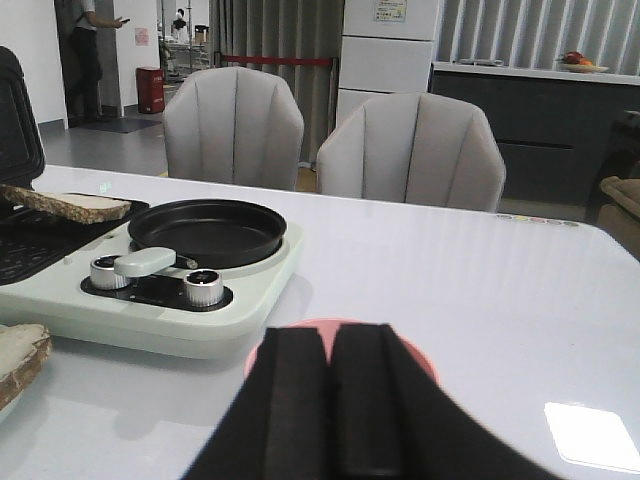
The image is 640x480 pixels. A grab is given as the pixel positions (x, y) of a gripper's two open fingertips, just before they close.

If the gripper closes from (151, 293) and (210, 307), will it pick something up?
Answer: No

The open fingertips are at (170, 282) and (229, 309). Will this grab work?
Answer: Yes

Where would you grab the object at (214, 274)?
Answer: [[170, 295], [236, 291]]

